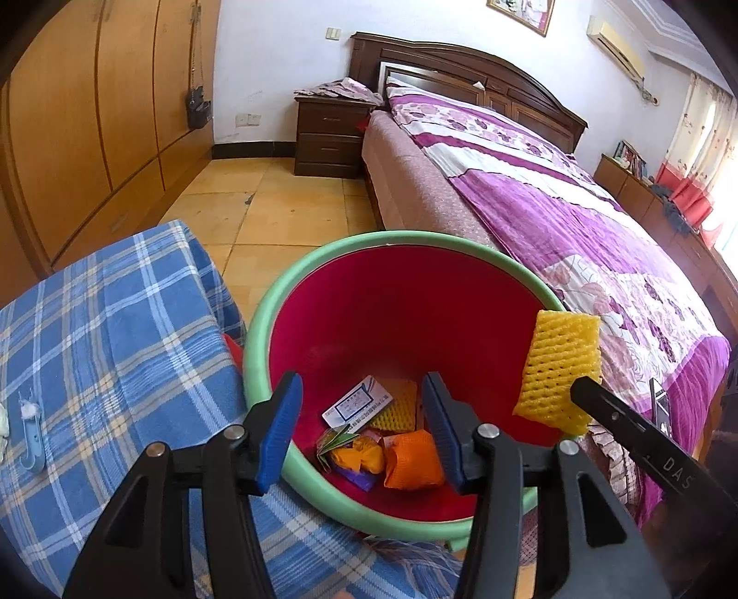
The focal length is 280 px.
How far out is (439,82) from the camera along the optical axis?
137.8 centimetres

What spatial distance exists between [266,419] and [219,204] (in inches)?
59.41

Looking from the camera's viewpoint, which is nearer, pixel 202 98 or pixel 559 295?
pixel 559 295

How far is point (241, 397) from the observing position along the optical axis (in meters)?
0.16

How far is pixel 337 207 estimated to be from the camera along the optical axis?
4.586ft

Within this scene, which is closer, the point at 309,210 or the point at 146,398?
the point at 146,398

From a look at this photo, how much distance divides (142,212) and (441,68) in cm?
193.5

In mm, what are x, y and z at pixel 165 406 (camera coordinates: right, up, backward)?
(-126, -64, -138)

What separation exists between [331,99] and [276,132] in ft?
1.91

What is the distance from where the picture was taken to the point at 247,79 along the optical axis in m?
1.30

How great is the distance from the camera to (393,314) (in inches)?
12.03

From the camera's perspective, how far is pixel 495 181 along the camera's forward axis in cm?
63.8

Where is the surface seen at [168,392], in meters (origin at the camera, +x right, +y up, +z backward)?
(-0.127, -0.057, -0.144)

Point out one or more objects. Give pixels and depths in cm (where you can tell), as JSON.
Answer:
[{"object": "white card", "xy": [358, 403], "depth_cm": 35.8}, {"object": "light blue clip", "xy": [32, 433]}, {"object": "folded green packet", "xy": [336, 441], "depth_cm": 30.0}, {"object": "bed", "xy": [554, 208]}, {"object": "blue plaid tablecloth", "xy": [116, 323]}, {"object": "nightstand", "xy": [330, 138], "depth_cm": 144.1}]

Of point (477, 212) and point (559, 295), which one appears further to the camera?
point (477, 212)

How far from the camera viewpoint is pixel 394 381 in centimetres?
38.2

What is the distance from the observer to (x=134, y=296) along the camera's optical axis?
187 millimetres

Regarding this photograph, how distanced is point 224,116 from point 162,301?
6.517 feet
